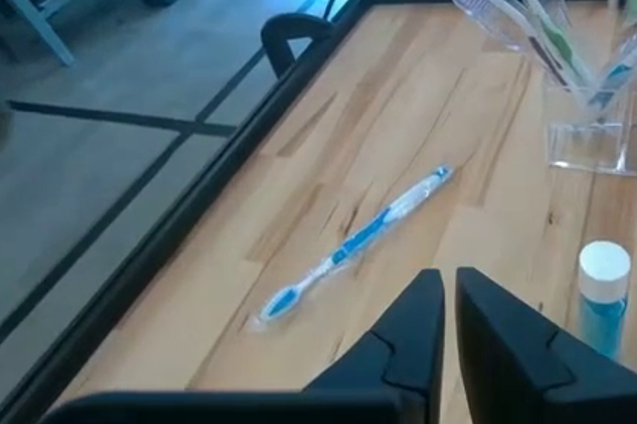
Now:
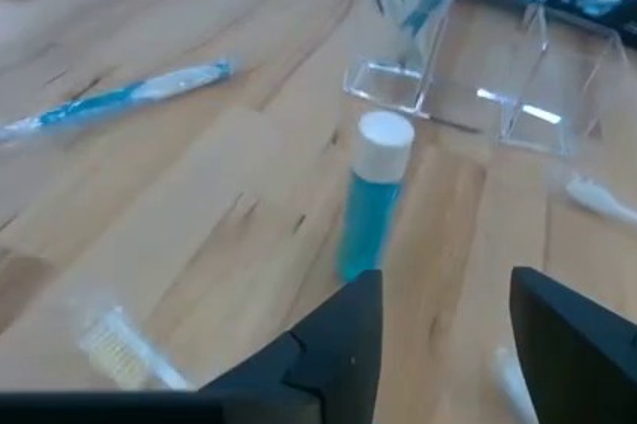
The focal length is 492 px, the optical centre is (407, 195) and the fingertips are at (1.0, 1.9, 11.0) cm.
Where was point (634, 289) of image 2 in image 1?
out of view
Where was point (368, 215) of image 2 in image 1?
[602, 336]
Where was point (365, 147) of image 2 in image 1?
[588, 281]
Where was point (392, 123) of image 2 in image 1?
[609, 253]
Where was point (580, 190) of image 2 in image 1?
out of view
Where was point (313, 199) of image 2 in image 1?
[547, 284]
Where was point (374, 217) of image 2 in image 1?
[608, 336]
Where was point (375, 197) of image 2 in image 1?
[606, 321]
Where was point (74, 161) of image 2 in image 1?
[362, 286]
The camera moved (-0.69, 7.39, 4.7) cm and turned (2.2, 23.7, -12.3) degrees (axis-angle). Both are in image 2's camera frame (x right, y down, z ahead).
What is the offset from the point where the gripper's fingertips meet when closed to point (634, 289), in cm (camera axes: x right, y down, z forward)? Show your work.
Match in image 1: out of view, so can't triangulate
Depth: about 28.9 cm
Right of the camera: about 13.5 cm
Down from the camera: about 5.6 cm
From the fingertips = (right, down, depth) - fingertips = (13.5, 5.6, 28.9) - (1.0, 1.9, 11.0) = (12.5, 3.7, 17.9) cm
Between the fingers? no
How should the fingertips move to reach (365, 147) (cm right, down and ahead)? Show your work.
Match in image 1: (588, 281)
Lens distortion: small
With the camera's turn undone = (588, 281) rotated by (-2.2, -23.7, 12.3) degrees = (356, 309)
Parallax in y = 309 - 147 = 162 px
Pixels from centre = 309 - 195 = 114 px
Depth = (focal length * move down - pixels from centre * move ahead) / parallax = (492 * 7.39 - 114 * 4.7) / 162 = (3635.88 - 535.8) / 162 = 3100.08 / 162 = 19.1 cm
Right of the camera = (x - centre x) * depth / focal length = (365 - 407) * 19.1 / 492 = -1.6 cm
Down from the camera = (y - centre y) * depth / focal length = (147 - 195) * 19.1 / 492 = -1.9 cm
From the fingertips = (right, down, depth) - fingertips = (-1.6, -1.9, 19.1) - (1.0, 1.9, 11.0) = (-2.6, -3.8, 8.1) cm
Between the fingers? no
